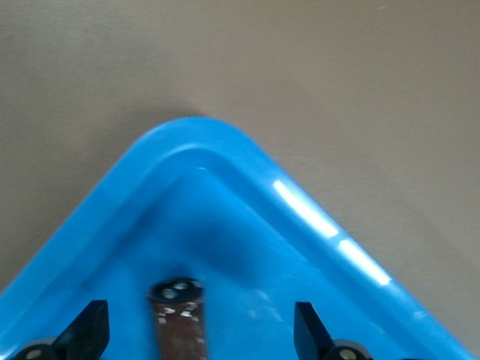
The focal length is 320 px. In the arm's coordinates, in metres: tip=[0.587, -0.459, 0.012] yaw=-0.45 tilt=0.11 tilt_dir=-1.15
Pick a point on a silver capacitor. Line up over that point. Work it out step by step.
Silver capacitor: at (180, 338)
Where the gripper would land: (201, 319)
Error right in the picture ≈ -0.011 m
Error up in the picture ≈ -0.004 m
Picture right, in the arm's axes = (cos(yaw), sin(yaw)) = (cos(-0.45), sin(-0.45)) = (0.900, -0.435)
Picture up, in the arm's axes = (-sin(yaw), cos(yaw)) = (0.435, 0.900)
Move = error right × picture right + error up × picture up = -0.011 × (0.900, -0.435) + (-0.004) × (0.435, 0.900) = (-0.012, 0.001) m
New position = tip + move = (0.587, -0.459) + (-0.012, 0.001) = (0.575, -0.458) m
Length of the move = √((-0.012)² + 0.001²) = 0.012 m
Already lined up (within 0.02 m)? 0.012 < 0.02, so yes
